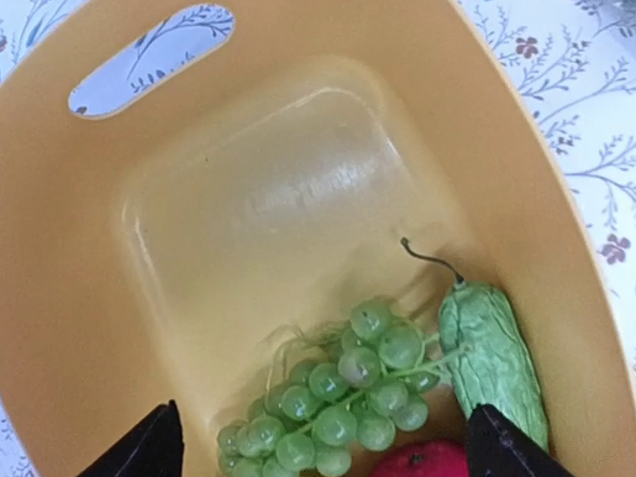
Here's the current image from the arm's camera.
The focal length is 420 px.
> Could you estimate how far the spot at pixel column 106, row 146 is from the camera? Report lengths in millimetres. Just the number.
199
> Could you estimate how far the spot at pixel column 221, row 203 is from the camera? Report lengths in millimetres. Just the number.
226
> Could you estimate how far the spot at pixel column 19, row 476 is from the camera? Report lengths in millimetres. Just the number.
290
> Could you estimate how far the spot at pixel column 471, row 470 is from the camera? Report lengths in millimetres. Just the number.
90
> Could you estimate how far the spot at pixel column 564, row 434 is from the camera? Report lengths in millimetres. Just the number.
155
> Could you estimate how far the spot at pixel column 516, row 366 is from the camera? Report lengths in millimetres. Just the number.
169
